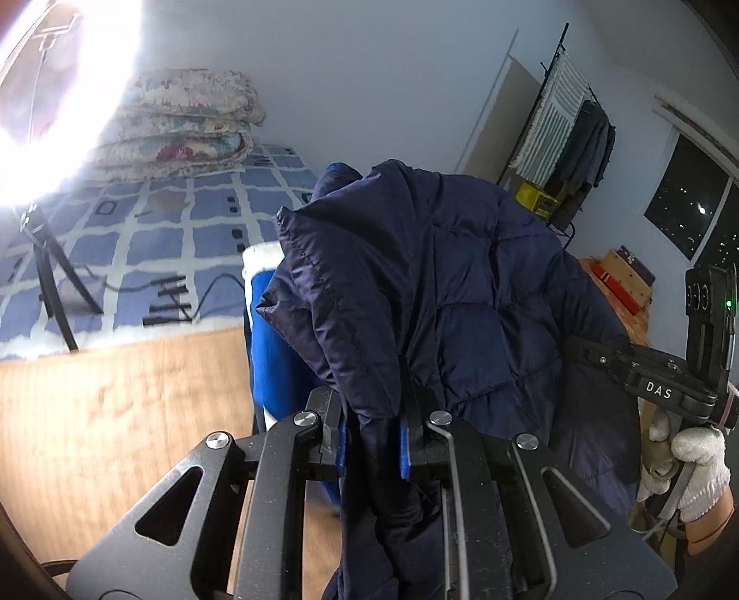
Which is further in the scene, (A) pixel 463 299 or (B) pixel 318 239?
(A) pixel 463 299

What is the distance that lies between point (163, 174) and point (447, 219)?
32.36 inches

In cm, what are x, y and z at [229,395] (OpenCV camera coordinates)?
(-16.4, 12.1, 28.8)

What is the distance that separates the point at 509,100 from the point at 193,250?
2.073 metres

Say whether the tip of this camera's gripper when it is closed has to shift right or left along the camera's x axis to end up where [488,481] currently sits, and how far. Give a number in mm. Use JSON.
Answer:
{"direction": "right", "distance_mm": 28}

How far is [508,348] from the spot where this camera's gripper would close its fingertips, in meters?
0.107

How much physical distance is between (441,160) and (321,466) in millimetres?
1860

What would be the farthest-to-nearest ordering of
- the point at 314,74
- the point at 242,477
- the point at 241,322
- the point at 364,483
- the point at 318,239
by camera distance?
the point at 314,74 > the point at 241,322 > the point at 318,239 > the point at 364,483 > the point at 242,477

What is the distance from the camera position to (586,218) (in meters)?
2.140

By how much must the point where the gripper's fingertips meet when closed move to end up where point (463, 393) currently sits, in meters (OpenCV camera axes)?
(0.054, 0.025, 0.022)

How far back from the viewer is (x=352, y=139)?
1.275 metres

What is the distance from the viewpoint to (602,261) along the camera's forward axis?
1.325 meters

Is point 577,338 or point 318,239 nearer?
point 318,239

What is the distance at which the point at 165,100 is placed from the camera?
18.08 inches

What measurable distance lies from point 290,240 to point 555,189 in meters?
2.328

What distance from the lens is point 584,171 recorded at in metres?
1.389

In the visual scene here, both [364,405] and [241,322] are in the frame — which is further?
[241,322]

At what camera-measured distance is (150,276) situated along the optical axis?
38.5 cm

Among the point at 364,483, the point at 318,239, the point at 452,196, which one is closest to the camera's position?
the point at 364,483

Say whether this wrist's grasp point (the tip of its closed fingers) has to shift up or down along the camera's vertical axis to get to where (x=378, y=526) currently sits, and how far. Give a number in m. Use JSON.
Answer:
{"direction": "down", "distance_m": 0.055}

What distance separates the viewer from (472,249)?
0.180 metres

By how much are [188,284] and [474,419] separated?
0.456 m

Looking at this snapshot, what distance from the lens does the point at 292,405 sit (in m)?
0.169

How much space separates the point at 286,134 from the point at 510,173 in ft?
4.158

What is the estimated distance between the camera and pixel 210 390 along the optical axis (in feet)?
0.924

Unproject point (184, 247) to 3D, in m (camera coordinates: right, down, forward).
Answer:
(-0.364, -0.086, 0.467)

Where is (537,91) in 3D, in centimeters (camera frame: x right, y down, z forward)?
(127.8, -153.1, 148.8)
